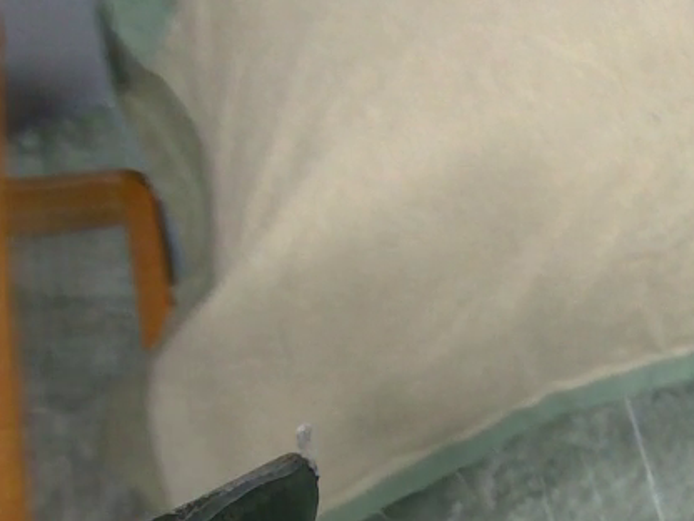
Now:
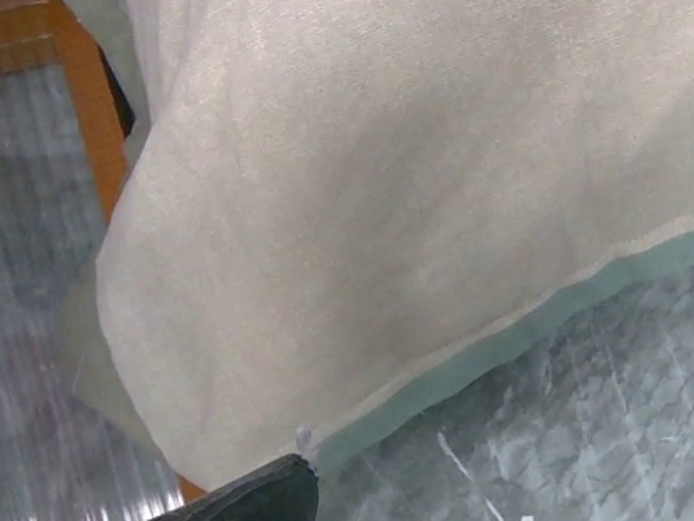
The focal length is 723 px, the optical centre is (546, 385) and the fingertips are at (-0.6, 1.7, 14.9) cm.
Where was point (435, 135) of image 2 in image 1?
[436, 290]
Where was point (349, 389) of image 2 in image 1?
[343, 475]
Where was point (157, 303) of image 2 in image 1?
[204, 394]
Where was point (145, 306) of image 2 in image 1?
[194, 396]
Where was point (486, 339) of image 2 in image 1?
[452, 446]
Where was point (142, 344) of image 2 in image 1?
[184, 427]
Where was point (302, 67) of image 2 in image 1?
[352, 238]
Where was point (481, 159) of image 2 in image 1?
[466, 309]
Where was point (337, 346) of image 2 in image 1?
[341, 438]
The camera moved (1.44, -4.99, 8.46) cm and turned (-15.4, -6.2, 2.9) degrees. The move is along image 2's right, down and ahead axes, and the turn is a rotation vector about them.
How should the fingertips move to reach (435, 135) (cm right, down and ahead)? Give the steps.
Same point in image 1: (436, 290)
Lens distortion: small
With the camera's turn undone = (436, 290) rotated by (15.4, 6.2, -2.9) degrees = (500, 86)
Parallax in x = 500 - 435 = 65 px
Pixels from centre = 500 - 546 = -46 px
Depth = (focal length × move right - pixels from centre × move ahead) / parallax = (723 × 1.44 - (-46) × 8.46) / 65 = (1041.12 - (-389.16)) / 65 = 1430.28 / 65 = 22.0 cm
Right of the camera = (x - centre x) × depth / focal length = (435 - 546) × 22.0 / 723 = -3.4 cm
Down from the camera = (y - centre y) × depth / focal length = (135 - 385) × 22.0 / 723 = -7.6 cm
Offset = (right, down, depth) - fingertips = (-3.4, -7.6, 22.0) - (-0.6, 1.7, 14.9) = (-2.8, -9.3, 7.1) cm
Would the fingertips close on that exact spot? no
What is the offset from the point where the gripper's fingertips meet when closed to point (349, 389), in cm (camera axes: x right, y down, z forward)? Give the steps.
Same point in image 1: (343, 475)
Lens distortion: small
With the camera's turn undone = (343, 475) rotated by (15.4, 6.2, -2.9) degrees = (425, 288)
Parallax in y = 288 - 389 = -101 px
Pixels from centre = 288 - 385 = -97 px
Depth = (focal length × move down - pixels from centre × move ahead) / parallax = (723 × (-4.99) - (-97) × 8.46) / (-101) = (-3607.77 - (-820.62)) / (-101) = -2787.15 / (-101) = 27.6 cm
Right of the camera = (x - centre x) × depth / focal length = (349 - 546) × 27.6 / 723 = -7.5 cm
Down from the camera = (y - centre y) × depth / focal length = (389 - 385) × 27.6 / 723 = 0.2 cm
Offset = (right, down, depth) - fingertips = (-7.5, 0.2, 27.6) - (-0.6, 1.7, 14.9) = (-6.9, -1.5, 12.7) cm
Would the fingertips close on that exact spot? no
